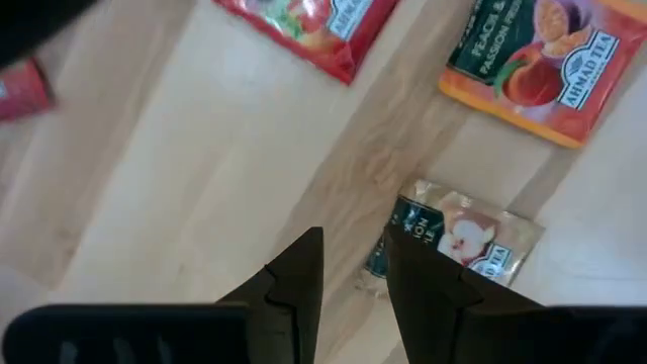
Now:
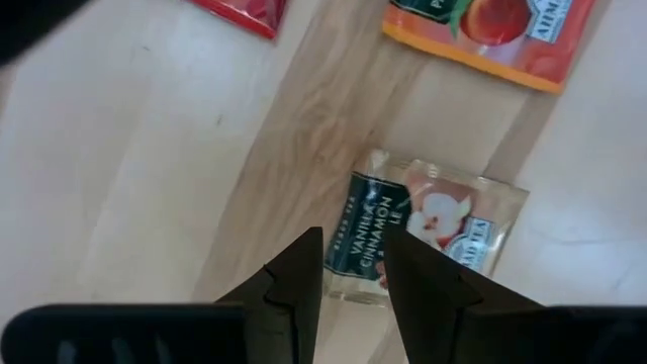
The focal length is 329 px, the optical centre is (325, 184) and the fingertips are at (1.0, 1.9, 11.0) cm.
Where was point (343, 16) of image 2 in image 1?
[407, 71]
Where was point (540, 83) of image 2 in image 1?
[564, 140]
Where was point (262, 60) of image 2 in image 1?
[338, 99]
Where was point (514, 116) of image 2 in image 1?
[539, 165]
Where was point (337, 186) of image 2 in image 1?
[384, 205]
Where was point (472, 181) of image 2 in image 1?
[497, 214]
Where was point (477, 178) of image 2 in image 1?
[502, 212]
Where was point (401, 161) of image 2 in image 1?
[440, 191]
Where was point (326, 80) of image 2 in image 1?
[386, 120]
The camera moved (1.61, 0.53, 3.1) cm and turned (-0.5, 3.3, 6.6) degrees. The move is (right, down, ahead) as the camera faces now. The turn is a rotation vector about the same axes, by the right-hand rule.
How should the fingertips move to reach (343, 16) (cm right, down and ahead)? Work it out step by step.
In image 1: (407, 71)
Lens distortion: small
Without the rotation = (407, 71) rotated by (0.5, -3.3, -6.6) degrees = (374, 62)
Shift in y = 62 - 16 = 46 px
Pixels from centre = 62 - 184 = -122 px
Depth = (focal length * move down - pixels from centre * move ahead) / shift = (329 * 0.53 - (-122) * 3.1) / 46 = (174.37 - (-378.2)) / 46 = 552.57 / 46 = 12.0 cm
Right of the camera = (x - centre x) * depth / focal length = (343 - 325) * 12.0 / 329 = 0.7 cm
Down from the camera = (y - centre y) * depth / focal length = (16 - 184) * 12.0 / 329 = -6.1 cm
Offset = (right, down, depth) - fingertips = (0.7, -6.1, 12.0) - (1.0, 1.9, 11.0) = (-0.3, -8.0, 1.0) cm
Is that point where the fingertips would close? no
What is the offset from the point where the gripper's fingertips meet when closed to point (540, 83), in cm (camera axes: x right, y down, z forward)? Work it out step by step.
In image 1: (564, 140)
Lens distortion: small
Without the rotation = (564, 140) rotated by (0.5, -3.3, -6.6) degrees = (530, 114)
Shift in y = 114 - 83 = 31 px
Pixels from centre = 114 - 184 = -70 px
Depth = (focal length * move down - pixels from centre * move ahead) / shift = (329 * 0.53 - (-70) * 3.1) / 31 = (174.37 - (-217)) / 31 = 391.37 / 31 = 12.6 cm
Right of the camera = (x - centre x) * depth / focal length = (540 - 325) * 12.6 / 329 = 8.2 cm
Down from the camera = (y - centre y) * depth / focal length = (83 - 184) * 12.6 / 329 = -3.9 cm
Offset = (right, down, depth) - fingertips = (8.2, -3.9, 12.6) - (1.0, 1.9, 11.0) = (7.2, -5.8, 1.6) cm
Is that point where the fingertips would close? no
